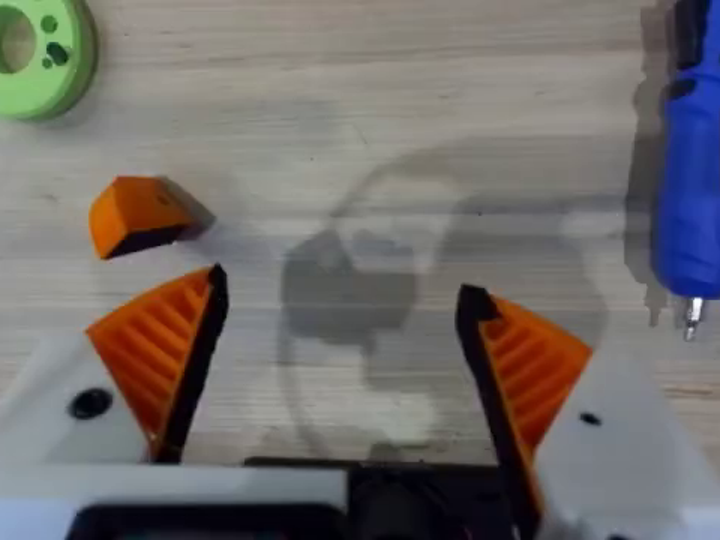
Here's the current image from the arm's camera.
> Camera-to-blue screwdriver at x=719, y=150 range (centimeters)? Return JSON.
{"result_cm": 26.9}
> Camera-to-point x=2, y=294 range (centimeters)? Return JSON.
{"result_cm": 34.9}
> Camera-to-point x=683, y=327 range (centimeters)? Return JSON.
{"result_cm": 32.5}
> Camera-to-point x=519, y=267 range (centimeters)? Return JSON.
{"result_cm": 32.5}
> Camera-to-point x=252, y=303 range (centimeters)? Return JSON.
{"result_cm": 33.9}
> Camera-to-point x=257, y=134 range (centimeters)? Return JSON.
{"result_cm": 32.3}
